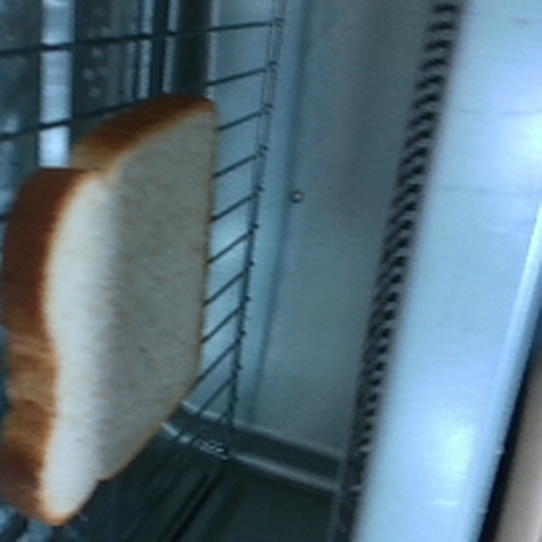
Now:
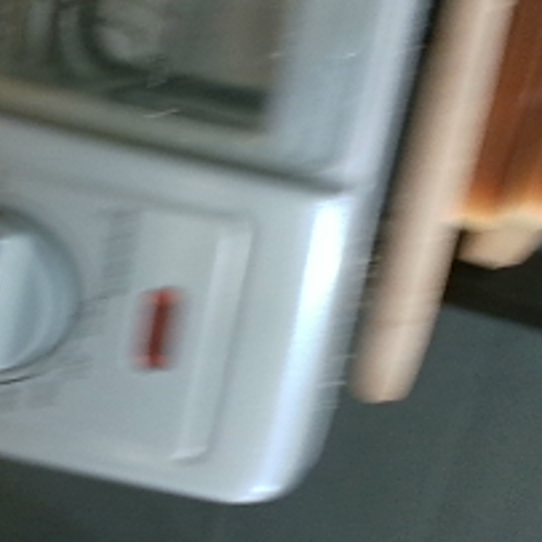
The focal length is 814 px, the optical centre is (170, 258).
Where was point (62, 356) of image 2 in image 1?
out of view
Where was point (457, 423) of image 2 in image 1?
out of view
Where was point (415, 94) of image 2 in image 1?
out of view
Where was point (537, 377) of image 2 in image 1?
out of view
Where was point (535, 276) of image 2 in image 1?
out of view
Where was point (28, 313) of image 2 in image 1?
out of view
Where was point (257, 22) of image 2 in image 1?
out of view
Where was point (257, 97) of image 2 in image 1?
out of view
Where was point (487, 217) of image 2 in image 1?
out of view
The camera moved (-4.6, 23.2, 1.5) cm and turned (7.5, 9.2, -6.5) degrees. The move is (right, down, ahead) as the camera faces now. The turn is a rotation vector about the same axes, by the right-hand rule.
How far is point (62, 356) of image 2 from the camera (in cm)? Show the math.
Match in image 1: out of view, so can't triangulate
Depth ≈ 18.4 cm
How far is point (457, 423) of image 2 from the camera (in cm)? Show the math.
Match in image 1: out of view, so can't triangulate
Depth ≈ 48.0 cm
